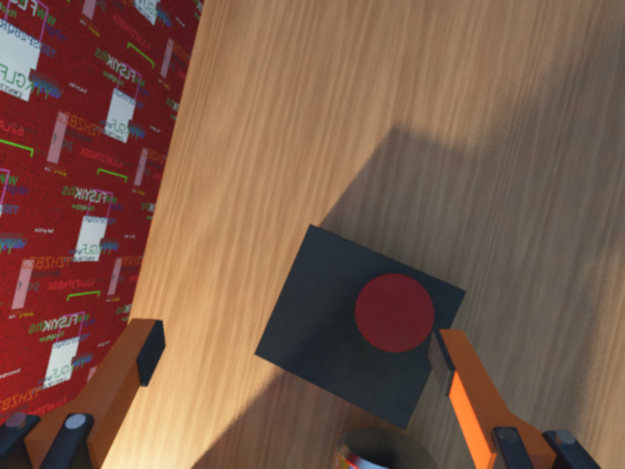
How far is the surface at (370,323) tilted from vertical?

90°.

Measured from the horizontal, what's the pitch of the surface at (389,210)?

0°.

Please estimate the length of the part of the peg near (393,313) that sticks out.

0.011m.

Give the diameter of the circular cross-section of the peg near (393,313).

0.049m.

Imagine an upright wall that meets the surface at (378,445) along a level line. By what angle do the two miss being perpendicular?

90°.

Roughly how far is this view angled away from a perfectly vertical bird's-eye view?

10°.

